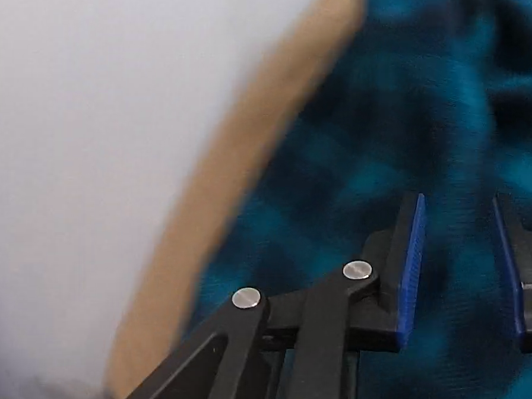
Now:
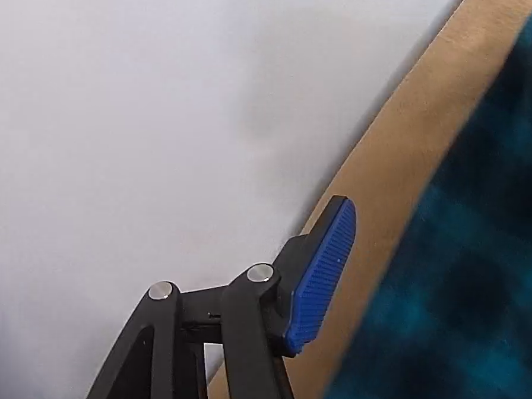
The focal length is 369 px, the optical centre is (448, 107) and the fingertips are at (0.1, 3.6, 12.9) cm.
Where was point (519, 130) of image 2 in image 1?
[352, 66]
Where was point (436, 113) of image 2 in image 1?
[300, 67]
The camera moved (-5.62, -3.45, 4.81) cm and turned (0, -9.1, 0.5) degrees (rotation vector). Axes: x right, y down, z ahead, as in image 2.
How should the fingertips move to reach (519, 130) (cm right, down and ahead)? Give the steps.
In image 1: (352, 66)
Lens distortion: small
With the camera's turn undone = (352, 66) rotated by (0, 9.1, -0.5) degrees = (412, 68)
Parallax in x = 412 − 519 = -107 px
Pixels from centre = 412 − 448 = -36 px
Depth = (focal length × move right − pixels from centre × move ahead) / parallax = (369 × (-5.62) − (-36) × 4.81) / (-107) = (-2073.78 − (-173.16)) / (-107) = -1900.62 / (-107) = 17.8 cm
Right of the camera = (x − centre x) × depth / focal length = (519 − 448) × 17.8 / 369 = 3.4 cm
Down from the camera = (y − centre y) × depth / focal length = (130 − 107) × 17.8 / 369 = 1.1 cm
Offset = (right, down, depth) − fingertips = (3.4, 1.1, 17.8) − (0.1, 3.6, 12.9) = (3.3, -2.5, 4.9) cm
Between the fingers? no
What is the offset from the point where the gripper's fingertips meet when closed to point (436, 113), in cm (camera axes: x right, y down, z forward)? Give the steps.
In image 1: (300, 67)
Lens distortion: too large to triangulate
Depth ≈ 21.9 cm
Right of the camera = (x − centre x) × depth / focal length = (436 − 448) × 21.9 / 369 = -0.7 cm
Down from the camera = (y − centre y) × depth / focal length = (113 − 107) × 21.9 / 369 = 0.4 cm
Offset = (right, down, depth) − fingertips = (-0.7, 0.4, 21.9) − (0.1, 3.6, 12.9) = (-0.8, -3.2, 9.0) cm
Between the fingers? no
